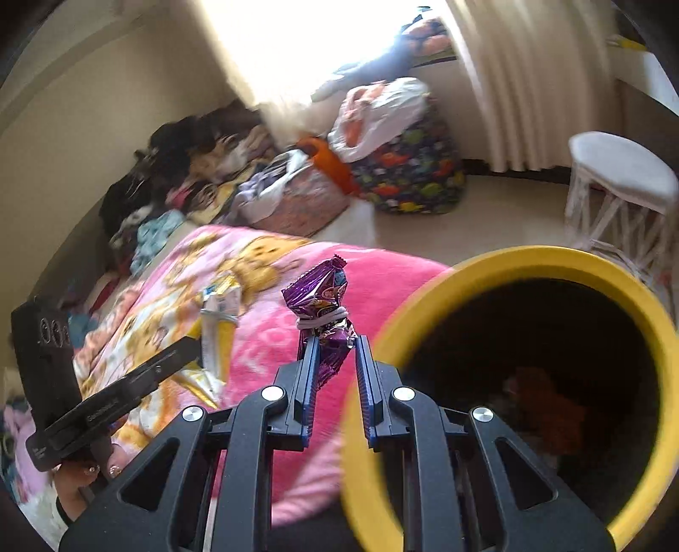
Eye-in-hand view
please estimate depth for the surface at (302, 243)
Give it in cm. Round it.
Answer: 42
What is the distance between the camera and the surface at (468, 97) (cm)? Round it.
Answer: 85
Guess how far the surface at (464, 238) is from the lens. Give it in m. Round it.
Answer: 0.96
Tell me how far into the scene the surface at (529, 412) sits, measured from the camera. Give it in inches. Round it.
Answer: 9
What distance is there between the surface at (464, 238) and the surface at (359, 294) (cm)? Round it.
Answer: 86
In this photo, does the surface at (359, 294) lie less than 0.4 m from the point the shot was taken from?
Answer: yep
